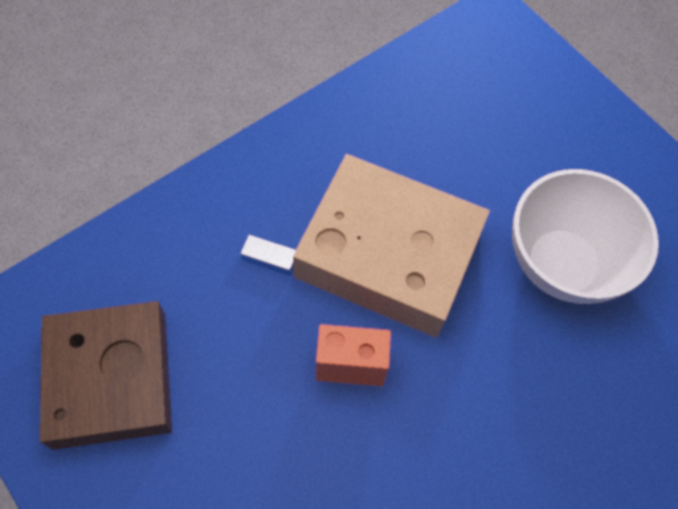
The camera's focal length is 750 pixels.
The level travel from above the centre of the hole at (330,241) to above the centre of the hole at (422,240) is 10 centimeters.
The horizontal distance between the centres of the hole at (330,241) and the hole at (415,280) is 10 centimeters.
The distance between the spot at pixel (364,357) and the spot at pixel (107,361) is 27 centimeters.
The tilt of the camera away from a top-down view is 25°.
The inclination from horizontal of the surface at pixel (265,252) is 1°.
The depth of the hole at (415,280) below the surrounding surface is 1 centimeter.
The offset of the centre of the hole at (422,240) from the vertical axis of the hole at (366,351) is 15 centimeters.
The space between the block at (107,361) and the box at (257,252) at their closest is 11 centimeters.
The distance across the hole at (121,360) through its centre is 5 centimeters.
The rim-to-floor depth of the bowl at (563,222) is 8 centimeters.
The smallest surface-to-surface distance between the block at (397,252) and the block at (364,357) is 4 centimeters.
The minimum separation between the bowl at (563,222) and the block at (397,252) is 3 centimeters.
